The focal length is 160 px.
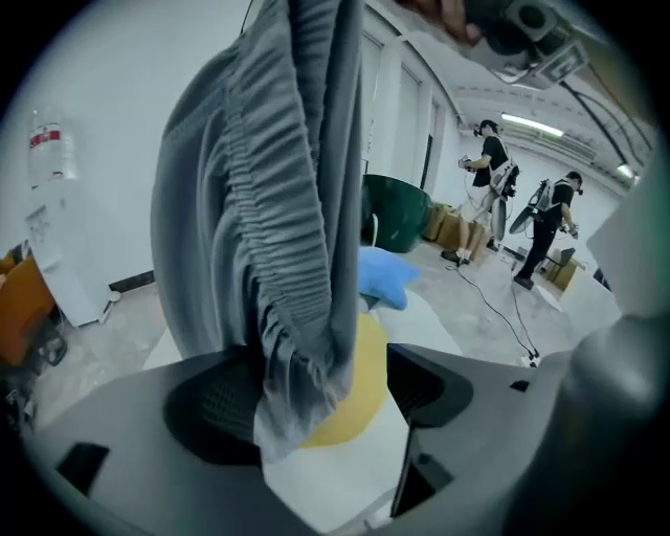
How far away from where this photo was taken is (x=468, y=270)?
54.79 inches

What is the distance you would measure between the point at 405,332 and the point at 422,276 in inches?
37.52

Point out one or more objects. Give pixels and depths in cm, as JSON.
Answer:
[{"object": "grey shorts", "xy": [272, 209], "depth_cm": 5.0}]

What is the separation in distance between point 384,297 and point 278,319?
479mm

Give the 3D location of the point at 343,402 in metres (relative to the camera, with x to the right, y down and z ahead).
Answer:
(0.025, 0.253, 0.244)

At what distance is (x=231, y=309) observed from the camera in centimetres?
6.0

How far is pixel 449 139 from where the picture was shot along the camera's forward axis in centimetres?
213.5

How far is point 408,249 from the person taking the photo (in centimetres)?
155.3

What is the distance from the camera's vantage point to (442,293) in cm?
100.8

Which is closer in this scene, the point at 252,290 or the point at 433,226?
the point at 252,290

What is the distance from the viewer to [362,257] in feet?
1.862

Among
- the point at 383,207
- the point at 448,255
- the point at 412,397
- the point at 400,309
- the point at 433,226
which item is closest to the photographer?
the point at 412,397

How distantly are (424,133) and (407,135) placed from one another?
334mm

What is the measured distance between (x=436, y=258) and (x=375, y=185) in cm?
105.5

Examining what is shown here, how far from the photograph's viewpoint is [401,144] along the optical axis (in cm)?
179.9

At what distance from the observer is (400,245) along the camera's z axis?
1486 mm

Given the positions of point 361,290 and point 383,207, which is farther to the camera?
point 383,207

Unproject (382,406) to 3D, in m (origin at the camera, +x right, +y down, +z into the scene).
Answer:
(0.106, 0.283, 0.252)
